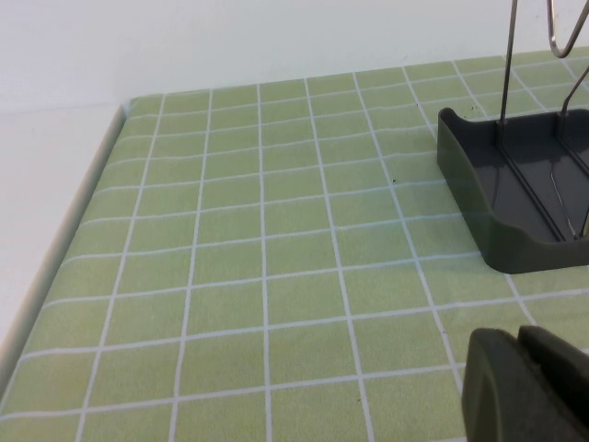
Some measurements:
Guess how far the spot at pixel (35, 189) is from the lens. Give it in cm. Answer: 48.2 centimetres
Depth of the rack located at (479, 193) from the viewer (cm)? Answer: 35.4 centimetres
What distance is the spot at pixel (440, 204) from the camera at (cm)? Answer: 40.4 centimetres
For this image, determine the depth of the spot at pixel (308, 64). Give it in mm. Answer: 586 millimetres
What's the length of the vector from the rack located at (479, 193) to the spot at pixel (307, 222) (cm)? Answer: 12.0 centimetres
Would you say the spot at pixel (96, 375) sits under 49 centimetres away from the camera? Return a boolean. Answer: true
